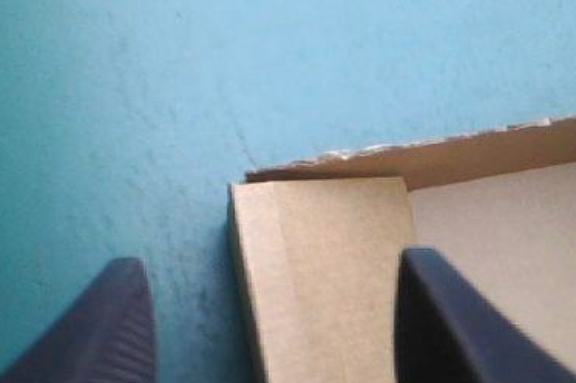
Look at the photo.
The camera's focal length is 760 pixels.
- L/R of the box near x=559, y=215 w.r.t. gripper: Right.
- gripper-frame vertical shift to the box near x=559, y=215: 119 mm down.
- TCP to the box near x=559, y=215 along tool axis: 246 mm.
